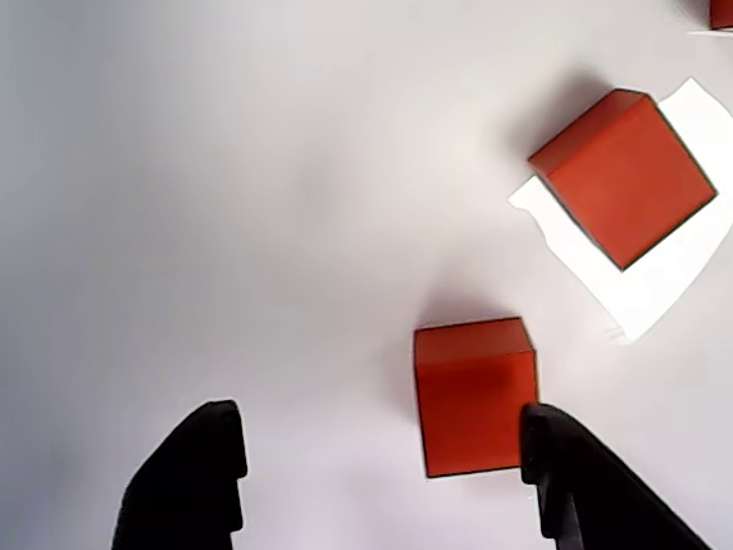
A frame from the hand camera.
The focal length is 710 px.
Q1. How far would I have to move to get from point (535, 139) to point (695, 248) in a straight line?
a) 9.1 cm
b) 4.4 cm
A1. b

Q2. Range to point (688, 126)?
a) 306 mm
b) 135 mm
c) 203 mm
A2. b

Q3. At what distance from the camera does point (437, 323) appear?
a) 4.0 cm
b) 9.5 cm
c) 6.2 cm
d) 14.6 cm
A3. d

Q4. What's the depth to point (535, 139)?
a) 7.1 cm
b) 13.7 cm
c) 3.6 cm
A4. b

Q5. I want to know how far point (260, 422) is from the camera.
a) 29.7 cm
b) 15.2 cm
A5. b

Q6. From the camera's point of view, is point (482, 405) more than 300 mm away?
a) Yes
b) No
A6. b

